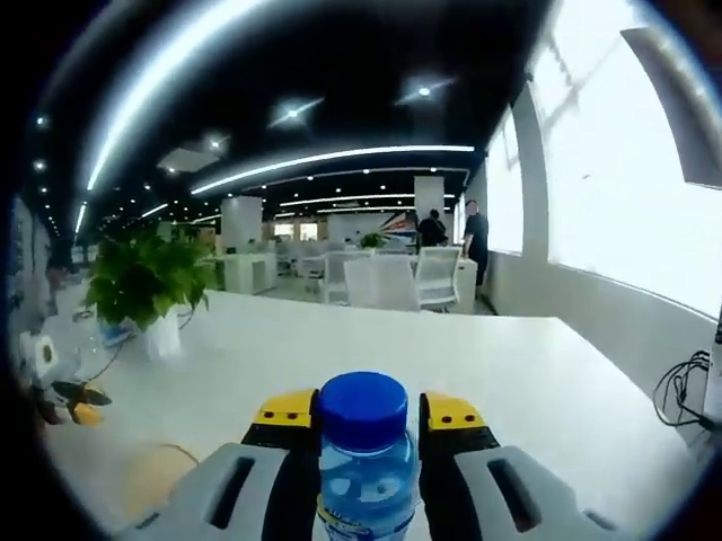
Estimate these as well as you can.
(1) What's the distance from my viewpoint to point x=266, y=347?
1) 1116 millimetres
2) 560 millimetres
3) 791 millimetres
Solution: 2
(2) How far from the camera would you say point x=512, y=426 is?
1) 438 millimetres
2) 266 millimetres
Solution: 2
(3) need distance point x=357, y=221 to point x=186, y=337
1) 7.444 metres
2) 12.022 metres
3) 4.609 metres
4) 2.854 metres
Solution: 3
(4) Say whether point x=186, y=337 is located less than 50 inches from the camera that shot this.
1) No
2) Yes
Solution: 2
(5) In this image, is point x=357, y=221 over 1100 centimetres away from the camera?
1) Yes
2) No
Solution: 2
